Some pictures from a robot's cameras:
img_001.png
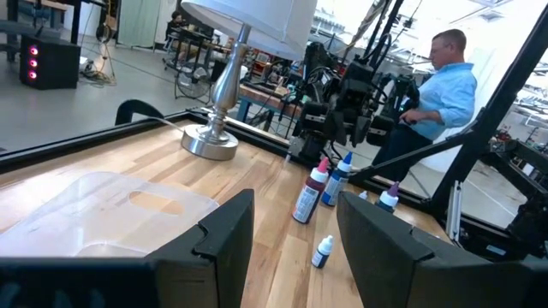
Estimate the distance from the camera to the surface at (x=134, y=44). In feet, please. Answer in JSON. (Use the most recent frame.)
{"estimate_ft": 16.7}
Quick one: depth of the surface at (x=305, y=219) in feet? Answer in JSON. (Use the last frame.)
{"estimate_ft": 1.6}
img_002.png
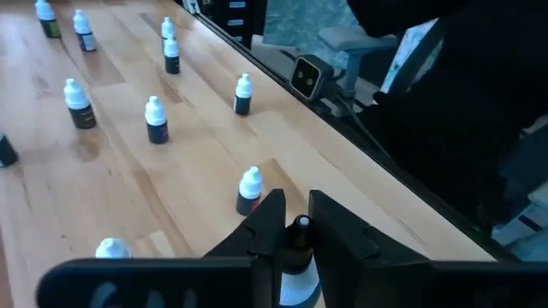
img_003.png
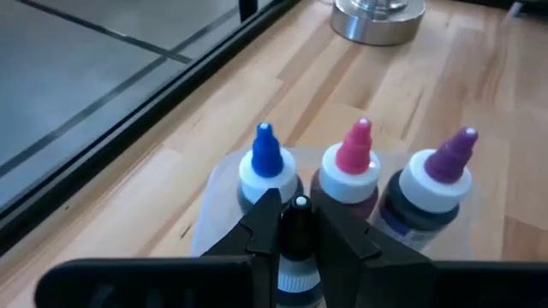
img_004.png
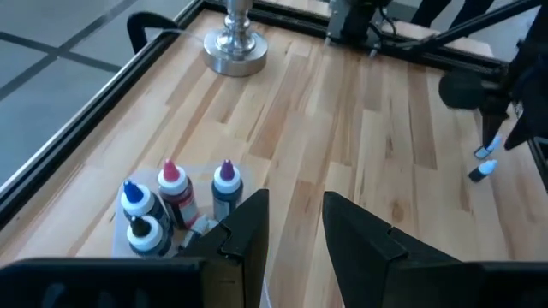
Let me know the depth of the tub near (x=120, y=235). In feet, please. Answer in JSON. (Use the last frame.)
{"estimate_ft": 1.1}
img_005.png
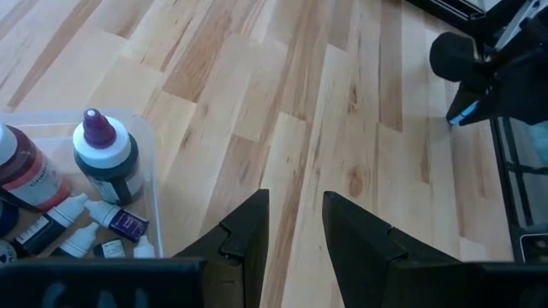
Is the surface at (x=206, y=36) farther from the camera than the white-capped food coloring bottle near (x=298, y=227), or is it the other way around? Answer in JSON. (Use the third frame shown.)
{"estimate": "surface at (x=206, y=36)"}
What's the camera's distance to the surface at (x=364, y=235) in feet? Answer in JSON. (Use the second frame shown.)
{"estimate_ft": 0.2}
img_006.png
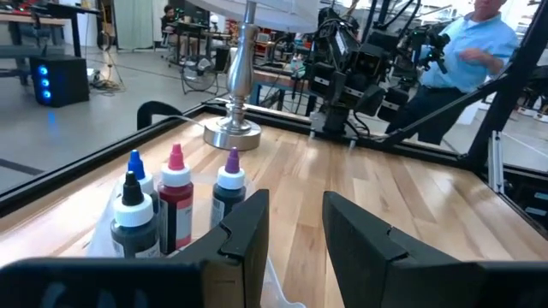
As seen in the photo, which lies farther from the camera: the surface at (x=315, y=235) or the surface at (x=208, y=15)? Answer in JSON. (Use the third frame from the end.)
{"estimate": "surface at (x=208, y=15)"}
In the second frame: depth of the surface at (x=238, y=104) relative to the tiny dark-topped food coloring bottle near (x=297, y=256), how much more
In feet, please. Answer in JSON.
{"estimate_ft": 0.8}
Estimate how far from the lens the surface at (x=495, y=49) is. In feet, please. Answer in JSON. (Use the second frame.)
{"estimate_ft": 1.4}
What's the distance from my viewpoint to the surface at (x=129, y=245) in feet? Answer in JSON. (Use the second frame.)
{"estimate_ft": 0.7}
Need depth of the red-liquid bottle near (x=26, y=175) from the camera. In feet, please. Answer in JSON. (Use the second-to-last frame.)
{"estimate_ft": 0.5}
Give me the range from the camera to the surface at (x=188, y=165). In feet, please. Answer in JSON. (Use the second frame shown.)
{"estimate_ft": 0.9}
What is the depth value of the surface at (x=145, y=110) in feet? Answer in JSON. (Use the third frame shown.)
{"estimate_ft": 0.9}
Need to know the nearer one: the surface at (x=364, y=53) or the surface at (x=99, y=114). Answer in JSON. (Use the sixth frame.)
{"estimate": "surface at (x=364, y=53)"}
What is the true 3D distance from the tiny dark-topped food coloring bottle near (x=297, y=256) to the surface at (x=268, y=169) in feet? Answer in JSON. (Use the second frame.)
{"estimate_ft": 0.6}
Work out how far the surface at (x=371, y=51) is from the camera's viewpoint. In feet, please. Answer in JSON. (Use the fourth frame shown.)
{"estimate_ft": 2.1}
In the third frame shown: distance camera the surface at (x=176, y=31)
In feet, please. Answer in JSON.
{"estimate_ft": 7.1}
